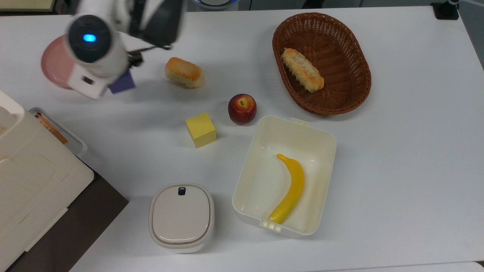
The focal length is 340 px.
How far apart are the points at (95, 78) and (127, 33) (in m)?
0.117
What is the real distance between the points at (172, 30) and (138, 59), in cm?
22.3
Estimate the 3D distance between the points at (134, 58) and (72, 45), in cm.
26.2
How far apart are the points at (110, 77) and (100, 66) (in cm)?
11.2
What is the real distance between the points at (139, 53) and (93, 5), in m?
0.253
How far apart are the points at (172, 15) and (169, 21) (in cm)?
1.2
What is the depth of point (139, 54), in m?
0.771
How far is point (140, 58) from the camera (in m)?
0.772
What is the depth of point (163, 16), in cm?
56.2
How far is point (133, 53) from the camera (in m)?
0.778
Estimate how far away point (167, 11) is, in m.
0.564
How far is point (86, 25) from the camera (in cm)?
50.4
